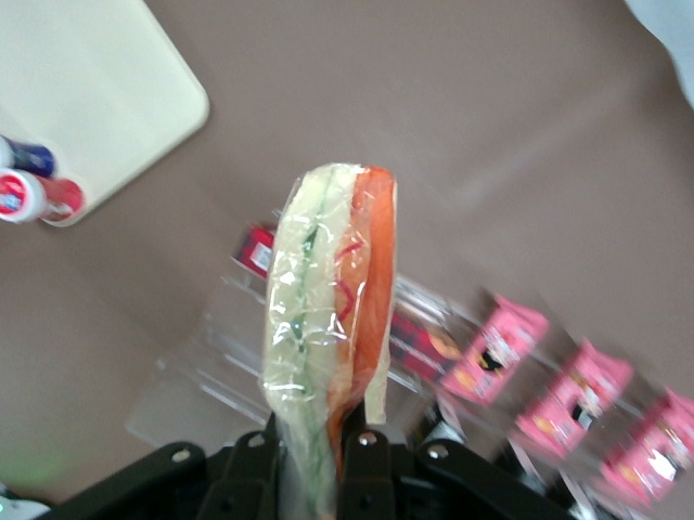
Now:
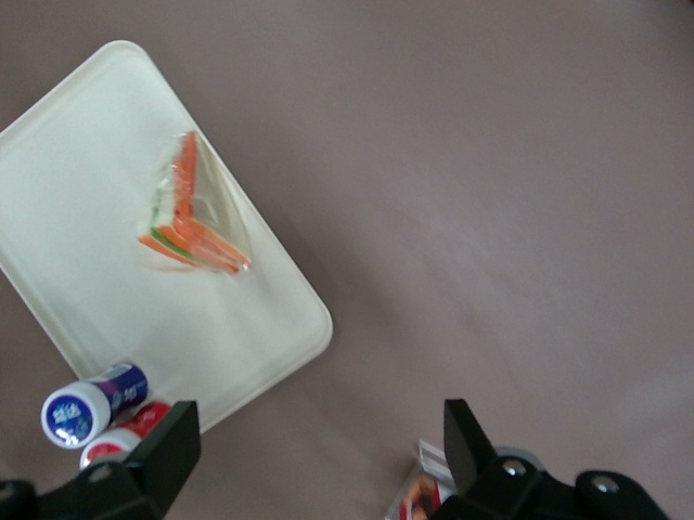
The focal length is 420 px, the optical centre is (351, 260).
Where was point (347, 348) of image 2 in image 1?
[222, 125]
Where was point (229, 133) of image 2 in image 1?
out of view
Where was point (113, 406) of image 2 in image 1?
[17, 155]
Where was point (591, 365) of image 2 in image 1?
[421, 134]
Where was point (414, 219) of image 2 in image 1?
[276, 11]
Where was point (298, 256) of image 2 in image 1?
[181, 45]
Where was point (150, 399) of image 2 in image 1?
[58, 175]
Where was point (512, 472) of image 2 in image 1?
on the gripper
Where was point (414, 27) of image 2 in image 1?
out of view
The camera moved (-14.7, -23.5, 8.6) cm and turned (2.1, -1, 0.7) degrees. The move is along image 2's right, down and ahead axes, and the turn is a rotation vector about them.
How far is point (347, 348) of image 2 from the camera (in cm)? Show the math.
Match in image 1: (222, 125)
Lens distortion: small
With the camera's turn undone = (222, 125) rotated by (-2.1, 1, -0.7) degrees = (230, 144)
Parallax in y = 144 - 348 = -204 px
Pixels from centre = 144 - 260 = -116 px
Depth = (focal length · move down - pixels from centre · move ahead) / parallax = (420 · (-23.5) - (-116) · 8.6) / (-204) = (-9870 - (-997.6)) / (-204) = -8872.4 / (-204) = 43.5 cm
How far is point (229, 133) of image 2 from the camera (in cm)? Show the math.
Match in image 1: out of view, so can't triangulate
Depth ≈ 42.6 cm
